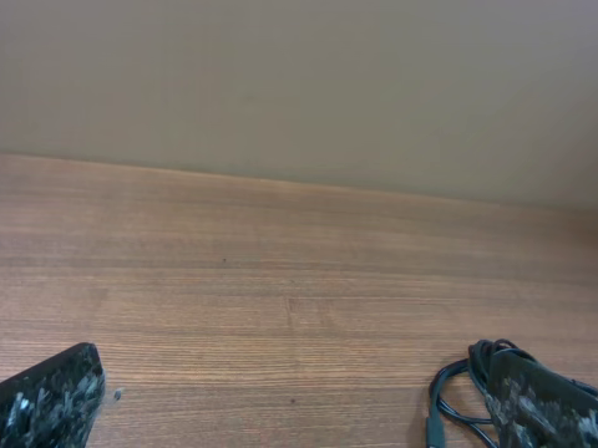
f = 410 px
In this image, the depth of pixel (455, 76) is roughly 599mm.
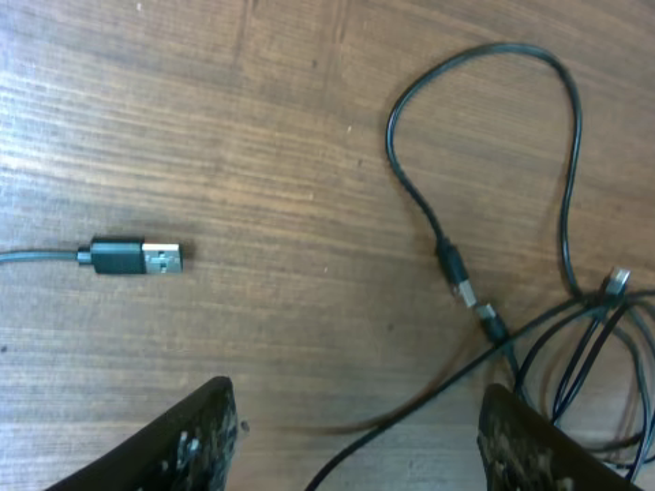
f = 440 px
In this image, the depth of pixel (168, 235) is roughly 176mm.
